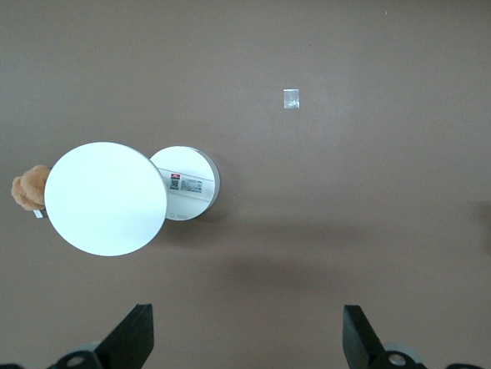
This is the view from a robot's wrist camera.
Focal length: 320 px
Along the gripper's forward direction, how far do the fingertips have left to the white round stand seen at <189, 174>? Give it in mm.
349 mm
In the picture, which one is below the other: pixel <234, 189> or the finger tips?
The finger tips
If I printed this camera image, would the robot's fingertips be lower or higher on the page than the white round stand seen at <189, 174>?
Lower
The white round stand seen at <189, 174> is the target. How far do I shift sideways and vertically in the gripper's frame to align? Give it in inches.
Left by 4.5 in; up by 2.2 in
